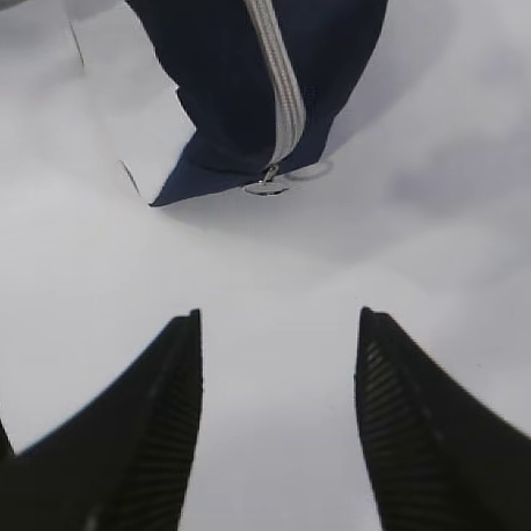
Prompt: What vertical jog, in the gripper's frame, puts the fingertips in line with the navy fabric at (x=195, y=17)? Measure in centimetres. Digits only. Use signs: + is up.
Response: 5.7

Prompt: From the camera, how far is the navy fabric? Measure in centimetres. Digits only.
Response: 22.3

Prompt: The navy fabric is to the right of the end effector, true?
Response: no

